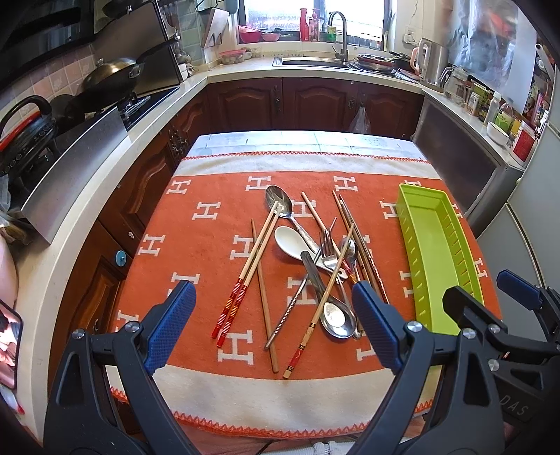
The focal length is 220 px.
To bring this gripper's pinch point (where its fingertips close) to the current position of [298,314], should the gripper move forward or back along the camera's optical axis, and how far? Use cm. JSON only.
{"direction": "forward", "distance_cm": 13.1}

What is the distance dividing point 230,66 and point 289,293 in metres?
1.16

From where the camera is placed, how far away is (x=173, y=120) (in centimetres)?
60.4

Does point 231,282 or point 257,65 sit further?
point 257,65

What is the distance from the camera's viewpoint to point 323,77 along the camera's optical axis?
0.81 meters

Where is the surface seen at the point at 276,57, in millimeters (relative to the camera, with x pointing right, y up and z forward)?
(11, 1038, 1089)

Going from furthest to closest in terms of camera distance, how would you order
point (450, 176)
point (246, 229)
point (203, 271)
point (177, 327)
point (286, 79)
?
point (286, 79), point (450, 176), point (246, 229), point (203, 271), point (177, 327)

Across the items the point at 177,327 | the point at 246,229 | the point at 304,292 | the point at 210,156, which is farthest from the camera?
the point at 210,156

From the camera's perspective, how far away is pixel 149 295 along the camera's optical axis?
0.28 metres

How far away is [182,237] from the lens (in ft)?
1.14

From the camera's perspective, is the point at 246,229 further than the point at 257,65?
No

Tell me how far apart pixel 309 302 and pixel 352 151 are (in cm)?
39.8

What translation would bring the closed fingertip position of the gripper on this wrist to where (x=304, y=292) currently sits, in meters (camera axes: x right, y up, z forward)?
(0.041, -0.063, 0.150)

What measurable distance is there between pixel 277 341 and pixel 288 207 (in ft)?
0.71

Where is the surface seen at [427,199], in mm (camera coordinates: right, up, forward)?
(307, 42, 354)

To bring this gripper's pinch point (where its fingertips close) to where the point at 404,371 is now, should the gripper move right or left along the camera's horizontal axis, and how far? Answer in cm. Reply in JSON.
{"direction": "right", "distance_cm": 4.3}

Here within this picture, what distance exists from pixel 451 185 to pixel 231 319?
96.8cm

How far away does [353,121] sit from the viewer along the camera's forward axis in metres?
0.97

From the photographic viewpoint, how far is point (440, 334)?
2.41 inches

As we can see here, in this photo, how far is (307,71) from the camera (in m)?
0.80

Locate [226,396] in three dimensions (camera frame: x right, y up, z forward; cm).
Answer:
(-5.8, -21.1, 19.0)

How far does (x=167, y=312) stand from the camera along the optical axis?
8.3 cm

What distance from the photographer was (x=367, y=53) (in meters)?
1.05

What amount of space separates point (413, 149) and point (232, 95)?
0.81 metres

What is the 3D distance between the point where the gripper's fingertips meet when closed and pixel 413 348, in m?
0.09

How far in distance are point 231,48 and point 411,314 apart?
154.1 centimetres

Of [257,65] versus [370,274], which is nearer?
[370,274]
